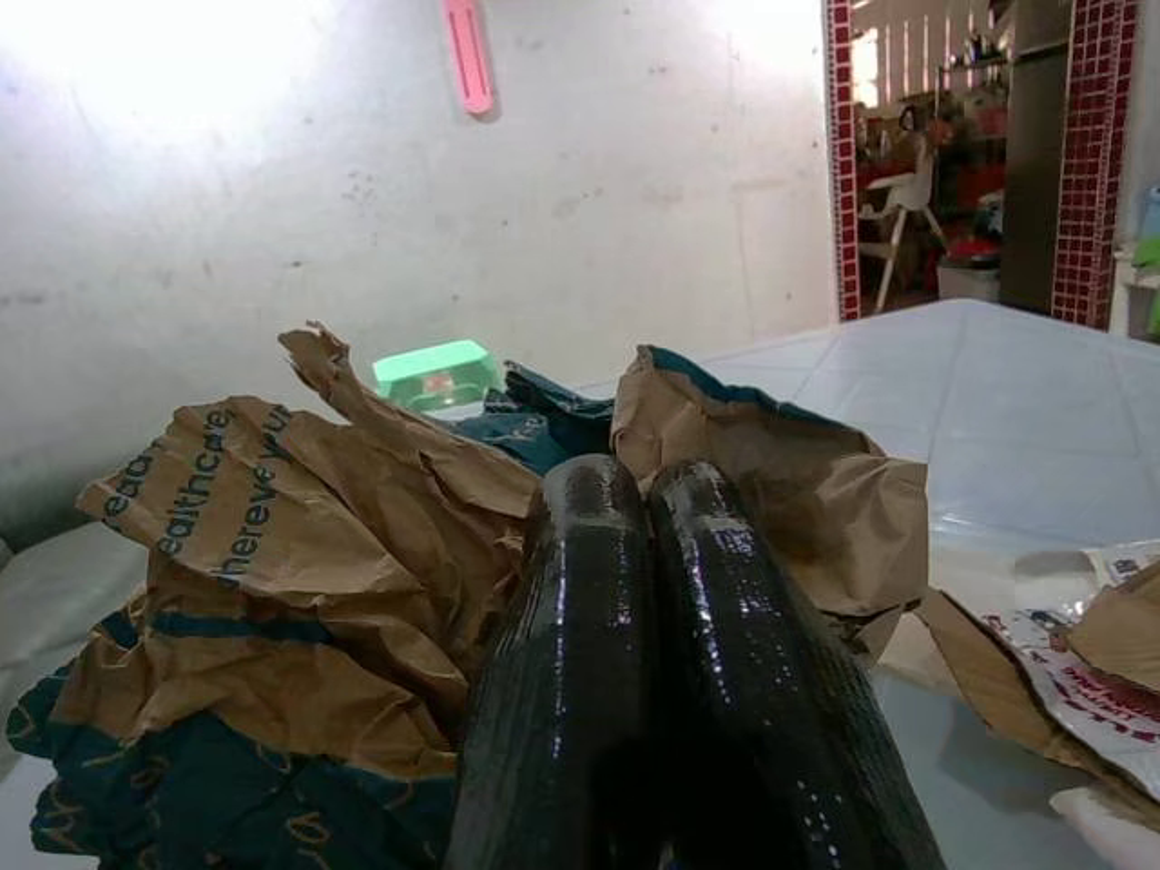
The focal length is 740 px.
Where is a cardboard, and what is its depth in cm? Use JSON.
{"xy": [836, 506], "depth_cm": 11.8}
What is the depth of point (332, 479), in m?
0.11
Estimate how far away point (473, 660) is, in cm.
9.6
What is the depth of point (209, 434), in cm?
11.2
